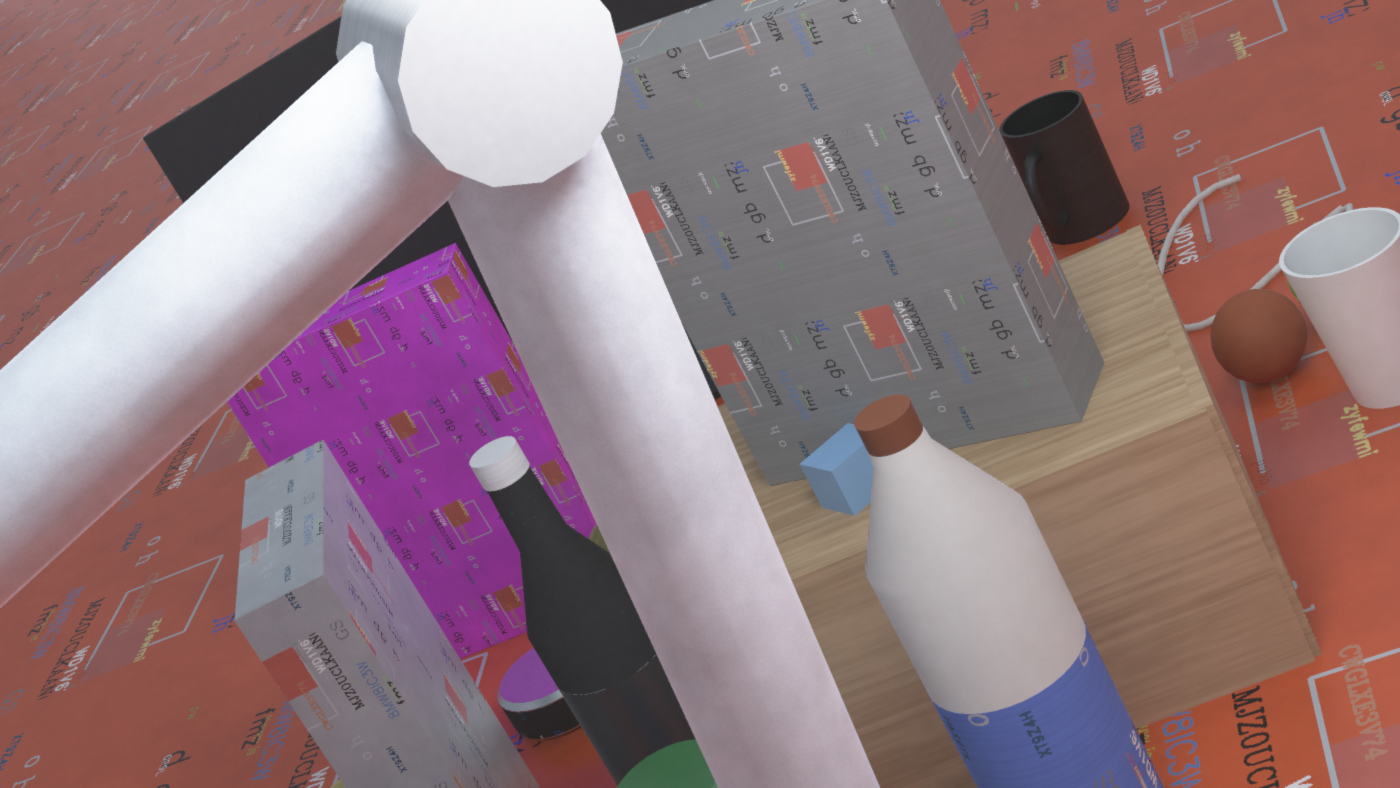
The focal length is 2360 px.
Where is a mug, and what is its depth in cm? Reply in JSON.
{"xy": [1065, 167], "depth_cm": 193.2}
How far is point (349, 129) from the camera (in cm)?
85.6
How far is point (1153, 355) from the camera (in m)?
1.362
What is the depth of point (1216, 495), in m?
1.306
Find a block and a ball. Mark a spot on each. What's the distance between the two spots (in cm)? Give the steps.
Block: pixel (841, 472), depth ≈ 135.4 cm
Ball: pixel (1258, 336), depth ≈ 159.7 cm
Offset across the image ≈ 30.8 cm
Depth offset = 159.7 - 135.4 = 24.3 cm
Straight-line distance = sqrt(offset across the image^2 + depth offset^2) = sqrt(30.8^2 + 24.3^2) = 39.2 cm
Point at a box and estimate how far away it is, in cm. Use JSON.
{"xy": [844, 224], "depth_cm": 131.4}
